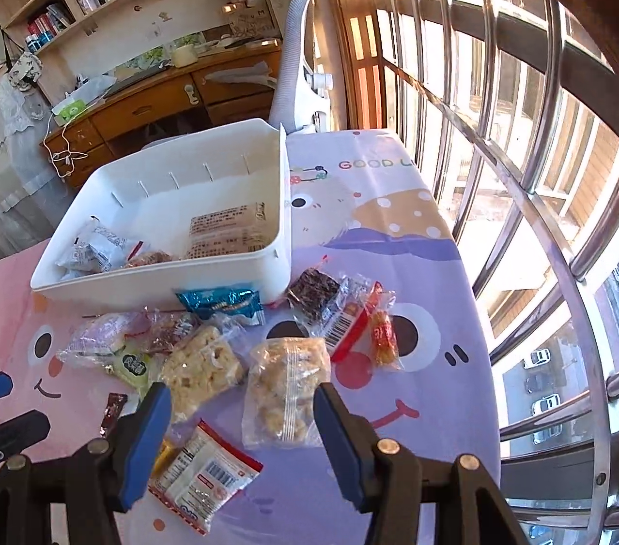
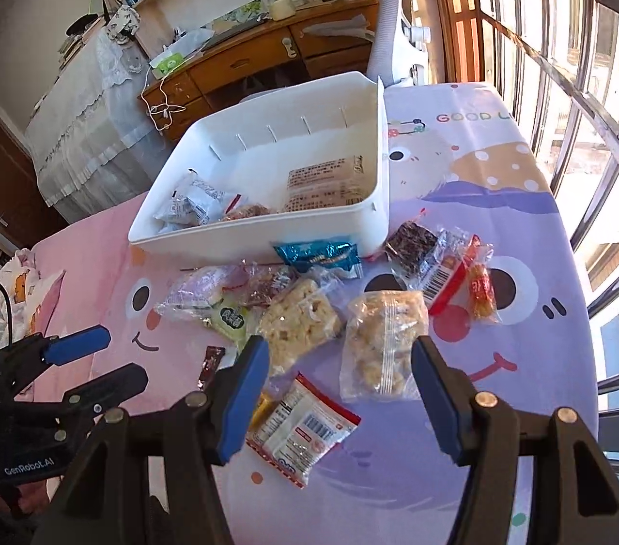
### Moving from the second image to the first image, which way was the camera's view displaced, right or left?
right

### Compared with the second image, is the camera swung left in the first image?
no

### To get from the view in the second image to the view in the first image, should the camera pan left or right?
right

